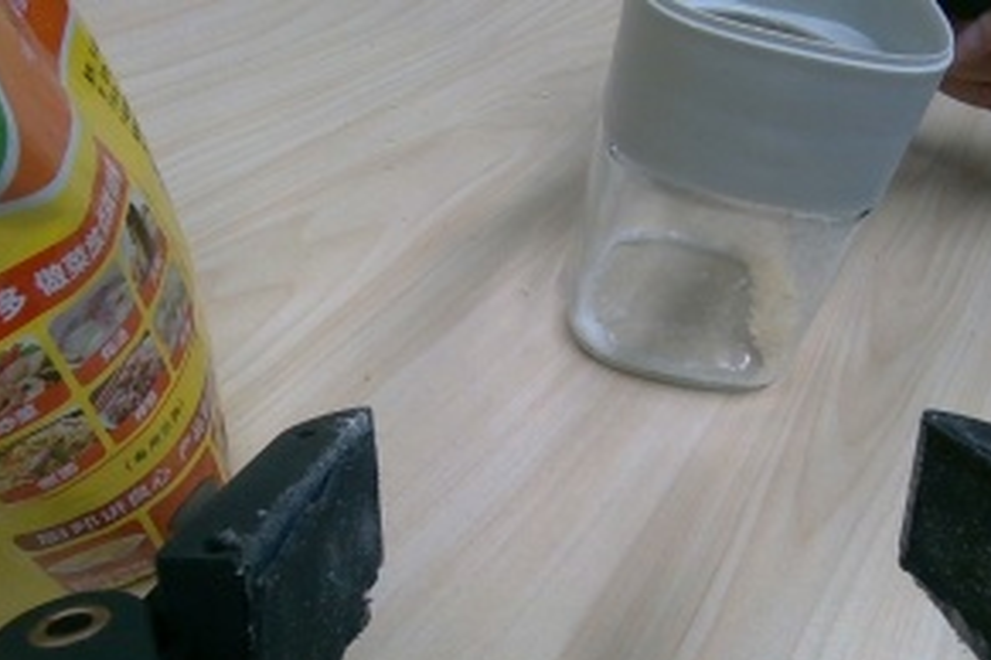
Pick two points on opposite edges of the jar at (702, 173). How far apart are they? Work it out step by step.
Physical span ≈ 6.9 cm
Opposite edges: (592, 151), (873, 207)
Span in the image = √((873 − 592)² + (207 − 151)²) = 287 px
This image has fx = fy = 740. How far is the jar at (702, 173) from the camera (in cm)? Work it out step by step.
Depth = focal length × physical span ÷ span in the image = 740 × 6.9 ÷ 287 = 17.8 cm
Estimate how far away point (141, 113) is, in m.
0.272
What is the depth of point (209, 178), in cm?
25.4
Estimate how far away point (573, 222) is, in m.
0.271
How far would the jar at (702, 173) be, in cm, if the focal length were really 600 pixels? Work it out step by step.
Depth = focal length × physical span ÷ span in the image = 600 × 6.9 ÷ 287 = 14.4 cm
